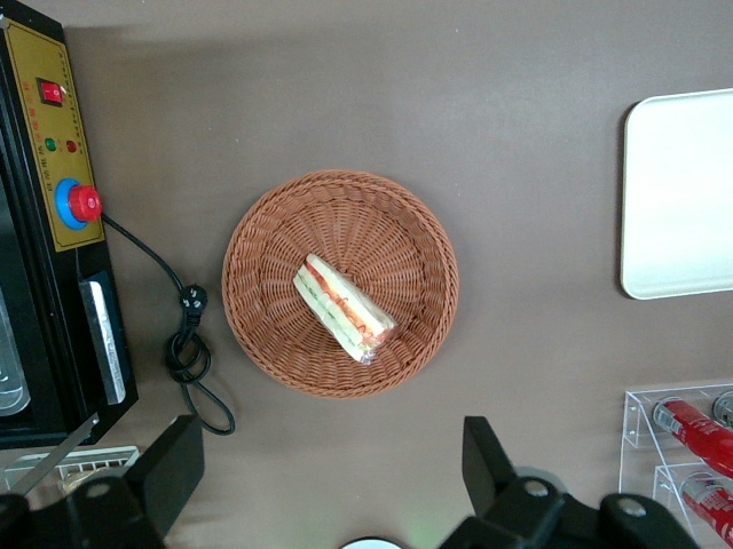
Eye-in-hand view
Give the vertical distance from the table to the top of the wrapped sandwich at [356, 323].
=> 0.130 m
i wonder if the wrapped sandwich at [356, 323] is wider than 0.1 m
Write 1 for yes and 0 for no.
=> 0
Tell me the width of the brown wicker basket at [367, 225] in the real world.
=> 0.289 m
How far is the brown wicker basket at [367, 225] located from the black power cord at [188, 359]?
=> 0.315 m
